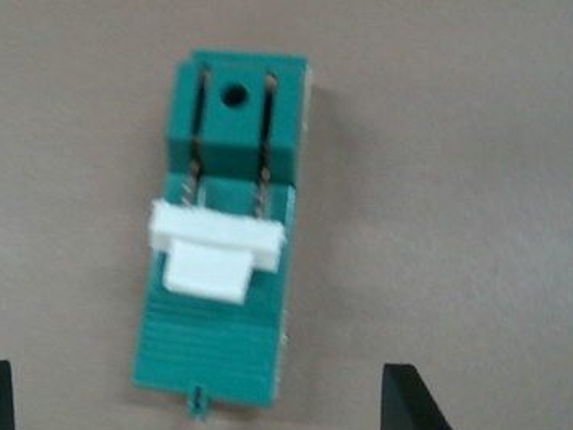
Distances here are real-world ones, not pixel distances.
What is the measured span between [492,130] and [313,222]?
79mm

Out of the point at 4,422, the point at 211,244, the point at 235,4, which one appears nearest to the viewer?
the point at 4,422

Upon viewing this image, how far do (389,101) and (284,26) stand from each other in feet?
0.18

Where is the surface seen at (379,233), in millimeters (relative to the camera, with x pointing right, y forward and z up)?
(34, 236, -6)

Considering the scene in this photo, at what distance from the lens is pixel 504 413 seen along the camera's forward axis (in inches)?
8.64

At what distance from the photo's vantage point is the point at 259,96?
198mm

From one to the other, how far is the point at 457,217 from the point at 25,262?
162 mm

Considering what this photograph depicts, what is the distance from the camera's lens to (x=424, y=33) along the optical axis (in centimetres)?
25.8

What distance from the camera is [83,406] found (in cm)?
21.9

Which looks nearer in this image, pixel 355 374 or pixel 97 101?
pixel 355 374

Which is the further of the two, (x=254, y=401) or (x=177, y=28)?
(x=177, y=28)

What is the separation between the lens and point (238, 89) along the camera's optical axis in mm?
201

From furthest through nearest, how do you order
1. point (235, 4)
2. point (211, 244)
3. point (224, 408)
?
1. point (235, 4)
2. point (224, 408)
3. point (211, 244)

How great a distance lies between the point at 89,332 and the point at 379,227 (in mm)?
112

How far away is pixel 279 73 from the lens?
7.93 inches

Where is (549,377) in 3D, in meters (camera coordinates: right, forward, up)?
(0.088, 0.222, -0.054)

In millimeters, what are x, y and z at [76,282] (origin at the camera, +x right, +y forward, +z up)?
(-78, 230, -25)

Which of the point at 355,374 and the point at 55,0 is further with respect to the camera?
the point at 55,0

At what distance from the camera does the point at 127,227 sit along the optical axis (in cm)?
23.6

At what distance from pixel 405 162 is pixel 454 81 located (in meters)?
0.04

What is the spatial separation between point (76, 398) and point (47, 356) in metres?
0.02

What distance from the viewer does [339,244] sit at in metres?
0.23

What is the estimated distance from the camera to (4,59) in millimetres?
255
